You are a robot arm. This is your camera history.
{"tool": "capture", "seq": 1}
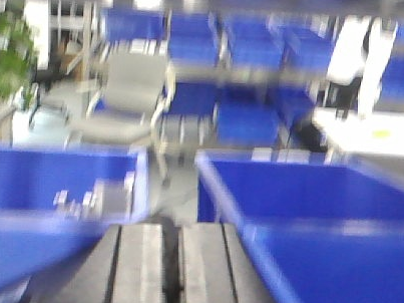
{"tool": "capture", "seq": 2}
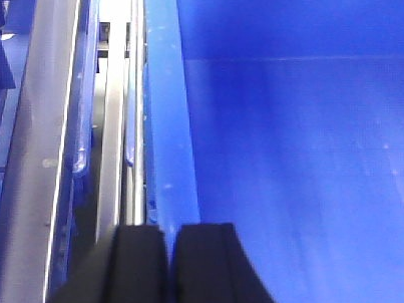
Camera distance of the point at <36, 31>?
About 365 mm from the camera.
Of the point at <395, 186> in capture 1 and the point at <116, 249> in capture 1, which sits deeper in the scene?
The point at <395, 186> in capture 1 is deeper.
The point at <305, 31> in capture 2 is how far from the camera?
Close to 390 mm.
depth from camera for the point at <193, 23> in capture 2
Its depth is about 370 mm.
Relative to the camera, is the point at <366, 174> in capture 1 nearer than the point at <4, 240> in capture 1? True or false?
False.
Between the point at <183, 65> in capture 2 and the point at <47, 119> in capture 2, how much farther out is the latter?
The gap is 133 mm.
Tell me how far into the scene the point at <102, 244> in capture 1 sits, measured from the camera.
The point at <102, 244> in capture 1 sits about 104 mm away.
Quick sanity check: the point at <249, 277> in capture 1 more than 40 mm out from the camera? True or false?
True.
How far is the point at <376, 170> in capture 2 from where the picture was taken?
That's 364 mm.
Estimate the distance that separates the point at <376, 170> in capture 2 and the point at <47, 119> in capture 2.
It comes to 234 mm.
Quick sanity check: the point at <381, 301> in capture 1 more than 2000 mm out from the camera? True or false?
False.
